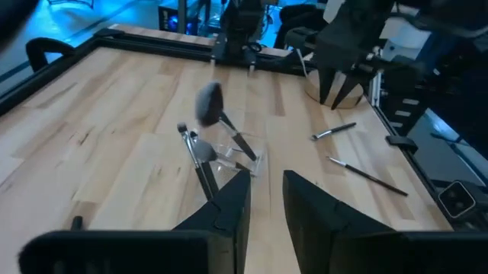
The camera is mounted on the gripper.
[INFO] range to the silver ferrule at pixel (x=231, y=132): 36 centimeters
[INFO] hand lateral shift for the silver ferrule at pixel (x=231, y=132): 3 centimeters to the left
[INFO] the dark-handled brush at pixel (x=210, y=115) offset from the jaw tips along pointing direction: 20 centimeters
